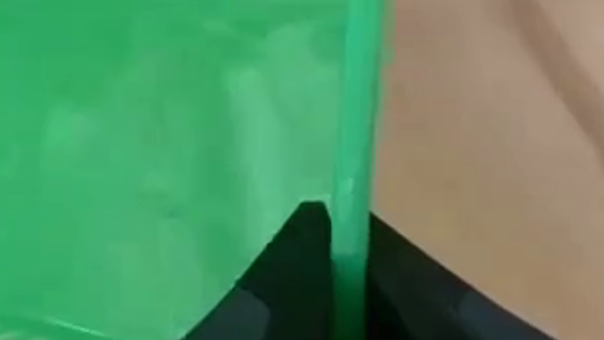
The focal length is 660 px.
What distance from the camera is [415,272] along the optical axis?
0.266 feet

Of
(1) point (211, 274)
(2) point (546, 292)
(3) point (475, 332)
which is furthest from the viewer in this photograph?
(2) point (546, 292)

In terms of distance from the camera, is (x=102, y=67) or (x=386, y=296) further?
(x=102, y=67)

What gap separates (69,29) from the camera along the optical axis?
204mm

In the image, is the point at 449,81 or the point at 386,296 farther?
the point at 449,81

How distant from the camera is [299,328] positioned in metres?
0.067

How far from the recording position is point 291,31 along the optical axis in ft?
0.596

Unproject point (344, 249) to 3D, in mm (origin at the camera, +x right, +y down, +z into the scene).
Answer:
(6, 11, 91)

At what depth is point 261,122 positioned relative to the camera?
0.595 ft

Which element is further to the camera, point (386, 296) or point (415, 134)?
point (415, 134)

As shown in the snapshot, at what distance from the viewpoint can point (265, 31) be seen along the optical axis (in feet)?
0.604

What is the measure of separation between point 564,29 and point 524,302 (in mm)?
88

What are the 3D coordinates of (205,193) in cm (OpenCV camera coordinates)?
(-2.7, 0.6, 18.3)

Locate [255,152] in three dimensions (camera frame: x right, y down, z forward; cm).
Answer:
(-1.3, -0.5, 18.1)

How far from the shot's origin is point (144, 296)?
0.599ft

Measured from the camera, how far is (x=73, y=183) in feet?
0.639

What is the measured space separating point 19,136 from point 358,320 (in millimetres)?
153

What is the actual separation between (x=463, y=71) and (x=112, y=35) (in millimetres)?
117

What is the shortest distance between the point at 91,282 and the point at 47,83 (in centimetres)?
6.5

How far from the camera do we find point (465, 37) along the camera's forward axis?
0.739 feet

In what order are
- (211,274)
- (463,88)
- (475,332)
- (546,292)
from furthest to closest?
(463,88)
(546,292)
(211,274)
(475,332)

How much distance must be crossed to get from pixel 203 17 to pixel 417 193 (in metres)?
0.091

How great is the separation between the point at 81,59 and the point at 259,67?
0.197 ft
